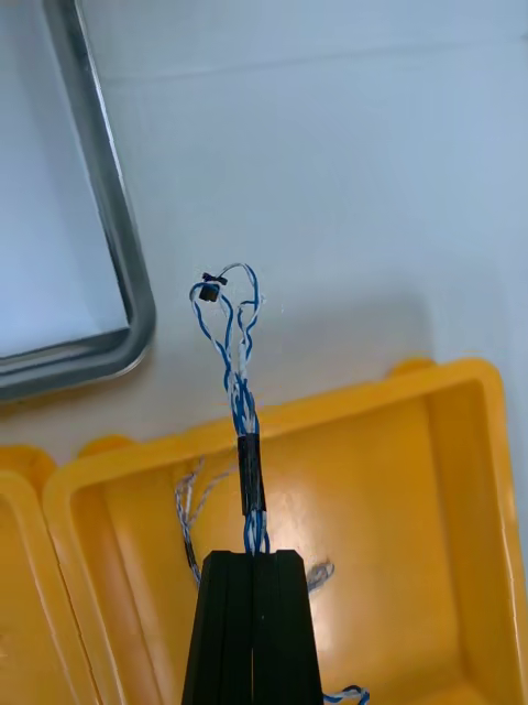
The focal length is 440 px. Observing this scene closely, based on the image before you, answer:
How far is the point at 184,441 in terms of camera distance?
0.257 meters

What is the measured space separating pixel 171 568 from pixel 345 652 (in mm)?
175

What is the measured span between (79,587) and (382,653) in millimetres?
280

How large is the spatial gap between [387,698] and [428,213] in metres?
0.424

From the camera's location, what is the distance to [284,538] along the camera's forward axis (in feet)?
1.137

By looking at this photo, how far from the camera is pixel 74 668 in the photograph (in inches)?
10.17

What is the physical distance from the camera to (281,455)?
339 millimetres

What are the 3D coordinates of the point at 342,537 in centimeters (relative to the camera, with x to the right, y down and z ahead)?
(7.3, 15.3, 35.8)

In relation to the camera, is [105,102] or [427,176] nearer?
[105,102]

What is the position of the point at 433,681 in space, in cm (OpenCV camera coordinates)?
(16.5, 30.2, 39.4)

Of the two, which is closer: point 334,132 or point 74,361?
point 74,361

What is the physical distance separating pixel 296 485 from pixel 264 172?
239 mm

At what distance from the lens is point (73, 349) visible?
0.295 m

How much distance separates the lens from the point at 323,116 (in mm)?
319

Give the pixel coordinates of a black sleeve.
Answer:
[253, 474]

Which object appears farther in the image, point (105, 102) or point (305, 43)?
point (305, 43)

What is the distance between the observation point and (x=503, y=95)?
348 mm

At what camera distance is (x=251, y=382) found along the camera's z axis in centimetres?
33.1
